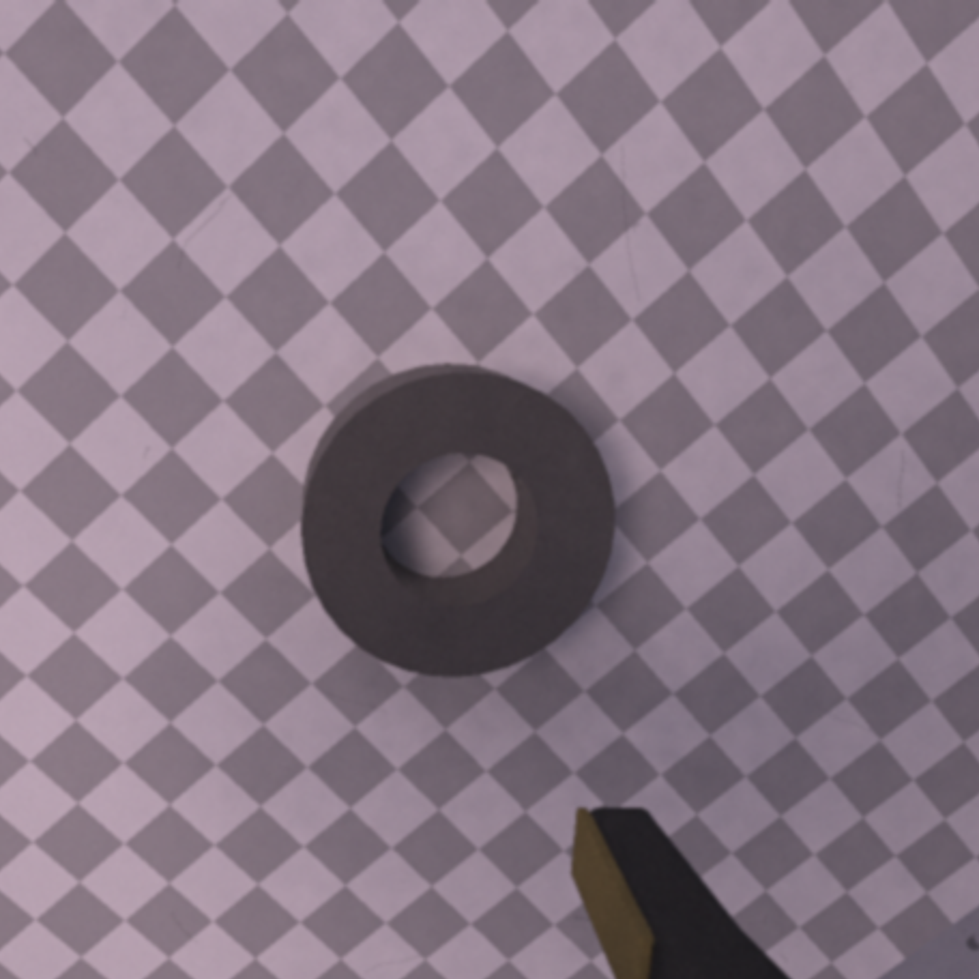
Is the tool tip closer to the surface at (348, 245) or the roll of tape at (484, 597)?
The roll of tape at (484, 597).
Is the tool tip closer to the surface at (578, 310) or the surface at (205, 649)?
The surface at (205, 649).
